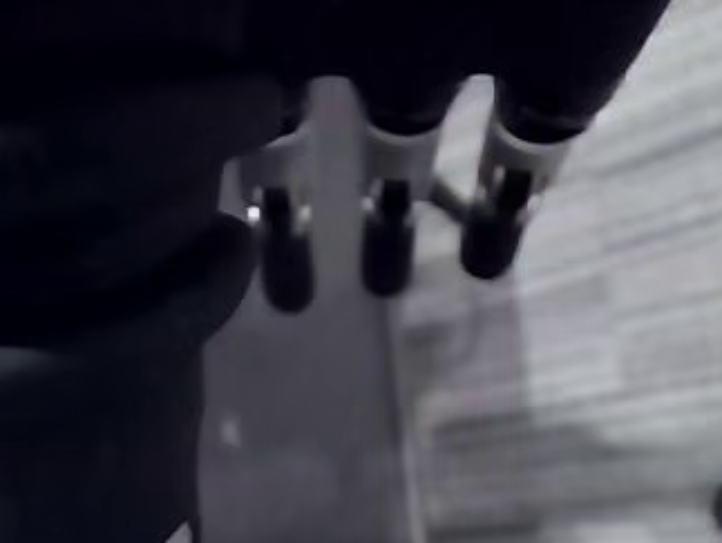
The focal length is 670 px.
Please tell me the depth of the spot at [481, 403] as seen from the camera. (Unit: metres) Round it.
Answer: 0.63 m
Tell me the distance from the camera to the spot at [667, 213]. (Unit: metres) Round it.
Answer: 0.58 m
Q: distance between the spot at [524, 369] and the spot at [184, 541] (metres)? Round it.
Answer: 0.57 m
Say the depth of the spot at [633, 316]. (Unit: metres) Round it.
Answer: 0.57 m
